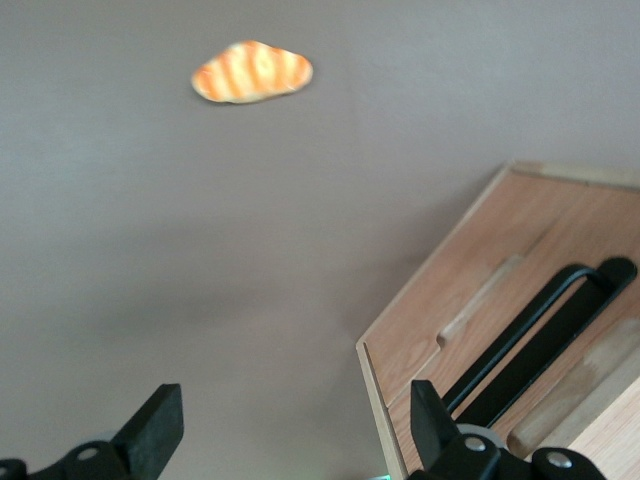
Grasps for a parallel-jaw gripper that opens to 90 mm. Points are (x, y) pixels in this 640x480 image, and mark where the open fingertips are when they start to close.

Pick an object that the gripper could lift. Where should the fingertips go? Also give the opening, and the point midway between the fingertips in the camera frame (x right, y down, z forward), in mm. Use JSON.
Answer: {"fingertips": [[242, 34], [263, 110]], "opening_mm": 82, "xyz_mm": [-78, -194, 435]}

